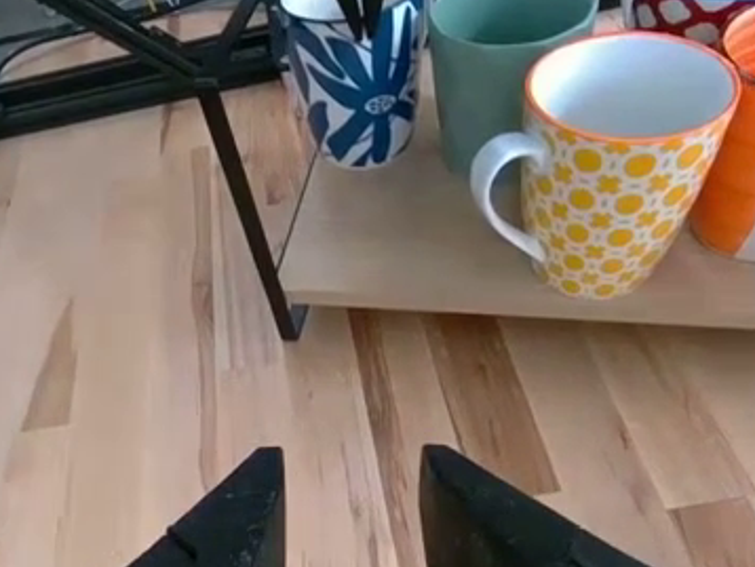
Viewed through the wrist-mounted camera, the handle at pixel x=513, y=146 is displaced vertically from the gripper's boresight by 3.7 cm up.
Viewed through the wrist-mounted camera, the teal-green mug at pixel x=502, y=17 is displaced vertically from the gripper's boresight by 10.3 cm up.
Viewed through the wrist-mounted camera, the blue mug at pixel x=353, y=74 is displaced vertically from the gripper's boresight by 7.1 cm up.
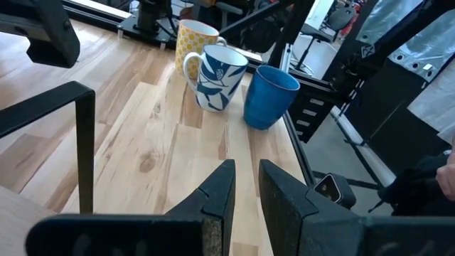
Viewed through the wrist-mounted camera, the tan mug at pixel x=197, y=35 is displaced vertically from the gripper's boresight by 7.7 cm up.
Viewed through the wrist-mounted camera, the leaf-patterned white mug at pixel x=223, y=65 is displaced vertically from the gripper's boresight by 2.6 cm up.
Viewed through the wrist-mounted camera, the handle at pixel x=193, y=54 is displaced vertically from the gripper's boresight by 4.3 cm up.
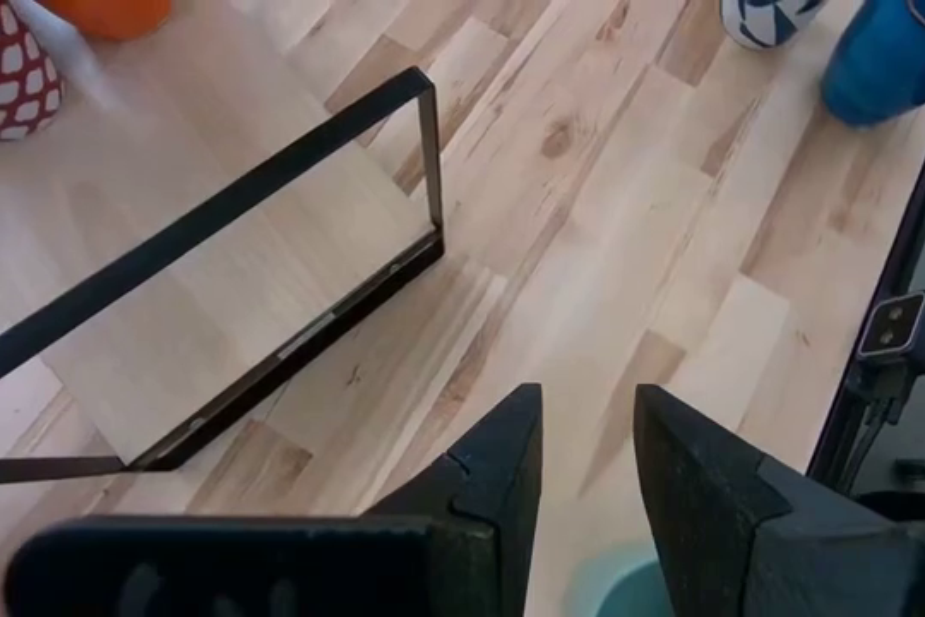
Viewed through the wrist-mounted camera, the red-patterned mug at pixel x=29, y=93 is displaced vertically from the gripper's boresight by 6.5 cm up.
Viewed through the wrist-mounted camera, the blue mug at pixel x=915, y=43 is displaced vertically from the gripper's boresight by 9.7 cm up.
